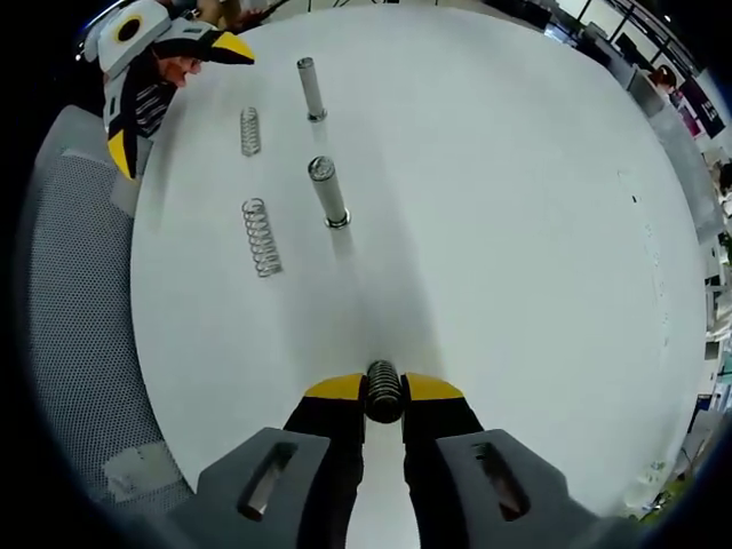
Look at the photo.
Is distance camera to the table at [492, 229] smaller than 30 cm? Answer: yes
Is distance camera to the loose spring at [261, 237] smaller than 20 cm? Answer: yes
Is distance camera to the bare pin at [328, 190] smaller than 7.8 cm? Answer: no
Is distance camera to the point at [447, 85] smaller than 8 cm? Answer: no
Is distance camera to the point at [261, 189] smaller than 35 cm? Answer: yes
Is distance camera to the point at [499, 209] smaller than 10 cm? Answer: no
